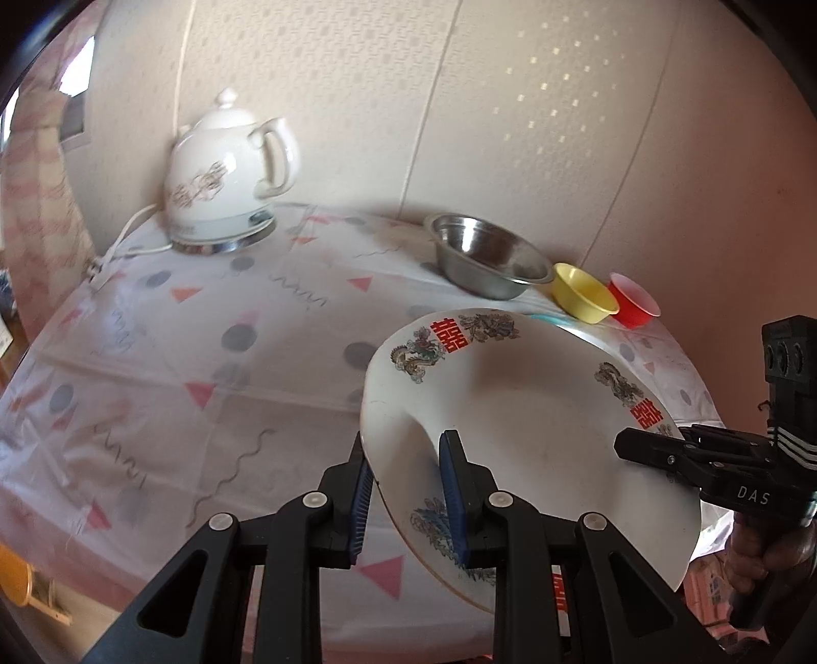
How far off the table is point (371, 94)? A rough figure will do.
Its height is 8 inches.
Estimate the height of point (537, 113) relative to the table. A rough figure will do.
Its height is 10 inches.
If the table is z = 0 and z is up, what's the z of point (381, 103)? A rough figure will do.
It's 7 inches up.
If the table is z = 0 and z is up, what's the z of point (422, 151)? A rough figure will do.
It's 5 inches up.
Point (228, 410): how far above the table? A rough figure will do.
It's 0 inches up.
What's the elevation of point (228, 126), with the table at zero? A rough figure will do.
It's 6 inches up.
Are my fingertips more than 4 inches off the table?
Nope
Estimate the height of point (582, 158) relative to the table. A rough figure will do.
It's 8 inches up.
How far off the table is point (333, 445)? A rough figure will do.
Its height is 0 inches.
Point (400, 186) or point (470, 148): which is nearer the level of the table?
It's point (400, 186).
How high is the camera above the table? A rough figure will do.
It's 7 inches up.
